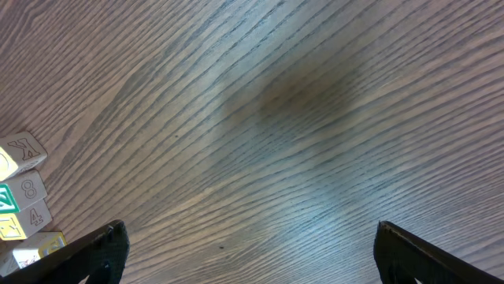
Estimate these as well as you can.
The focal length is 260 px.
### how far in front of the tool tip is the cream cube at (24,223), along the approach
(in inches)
4.7 in

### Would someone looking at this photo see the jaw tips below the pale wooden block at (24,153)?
yes

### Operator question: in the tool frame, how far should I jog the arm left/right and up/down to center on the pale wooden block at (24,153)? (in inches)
8.2 in to the left, 1.4 in down

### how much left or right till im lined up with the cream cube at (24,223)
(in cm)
22.2 cm to the left

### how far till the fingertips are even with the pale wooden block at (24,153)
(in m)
0.133 m

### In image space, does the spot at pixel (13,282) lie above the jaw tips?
no

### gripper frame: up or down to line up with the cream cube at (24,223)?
down

